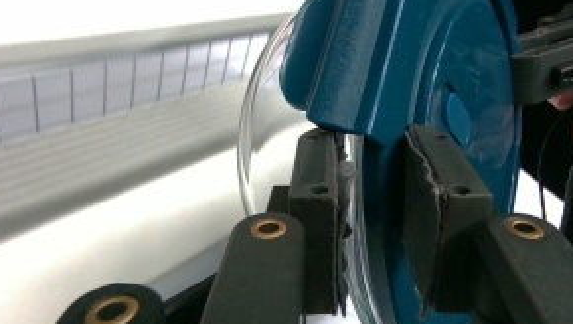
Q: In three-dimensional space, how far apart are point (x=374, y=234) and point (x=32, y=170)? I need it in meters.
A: I'd say 0.297 m.
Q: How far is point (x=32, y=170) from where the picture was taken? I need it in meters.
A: About 0.322 m from the camera.
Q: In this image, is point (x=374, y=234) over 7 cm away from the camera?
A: Yes
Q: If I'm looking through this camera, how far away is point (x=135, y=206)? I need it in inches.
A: Its depth is about 12.8 in.
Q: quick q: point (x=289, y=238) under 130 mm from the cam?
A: Yes
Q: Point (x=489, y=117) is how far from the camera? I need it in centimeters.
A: Looks like 17.9 cm.
